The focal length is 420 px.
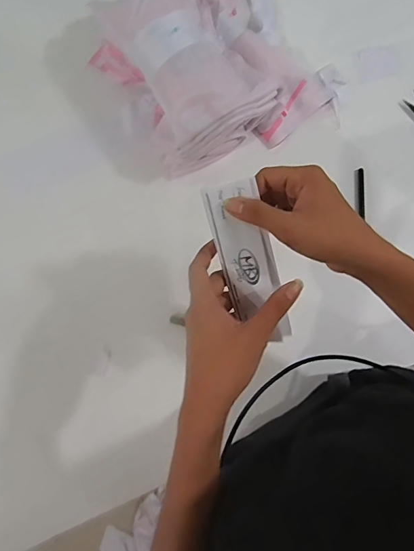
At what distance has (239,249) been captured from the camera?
39.9cm

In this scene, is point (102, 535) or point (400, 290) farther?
point (102, 535)

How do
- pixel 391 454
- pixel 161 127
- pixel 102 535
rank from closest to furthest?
1. pixel 391 454
2. pixel 161 127
3. pixel 102 535

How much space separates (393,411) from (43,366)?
1.495 feet

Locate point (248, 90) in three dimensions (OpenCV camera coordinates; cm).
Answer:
(5.5, -24.4, 53.7)

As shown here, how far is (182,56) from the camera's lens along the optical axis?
51.0cm

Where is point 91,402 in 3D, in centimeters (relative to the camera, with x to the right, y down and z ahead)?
(-15.5, 17.2, 59.6)

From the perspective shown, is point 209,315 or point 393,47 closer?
point 209,315

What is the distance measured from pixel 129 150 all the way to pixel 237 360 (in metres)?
0.408

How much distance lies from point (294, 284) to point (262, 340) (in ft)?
0.189

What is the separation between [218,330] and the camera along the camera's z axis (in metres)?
0.363

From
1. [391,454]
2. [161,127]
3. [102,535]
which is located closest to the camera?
[391,454]

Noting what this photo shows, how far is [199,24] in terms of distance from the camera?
0.542 meters

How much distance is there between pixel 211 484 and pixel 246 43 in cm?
56.0

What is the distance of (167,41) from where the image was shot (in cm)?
51.7

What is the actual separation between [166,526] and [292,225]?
27.1cm

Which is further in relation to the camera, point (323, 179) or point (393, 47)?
point (393, 47)

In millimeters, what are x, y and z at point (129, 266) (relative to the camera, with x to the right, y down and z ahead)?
(-111, -15, 618)

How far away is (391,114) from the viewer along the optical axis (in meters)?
0.626

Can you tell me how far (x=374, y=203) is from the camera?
0.611 m

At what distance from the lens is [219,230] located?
15.61 inches

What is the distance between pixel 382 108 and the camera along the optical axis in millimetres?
628

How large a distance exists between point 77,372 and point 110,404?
65 millimetres
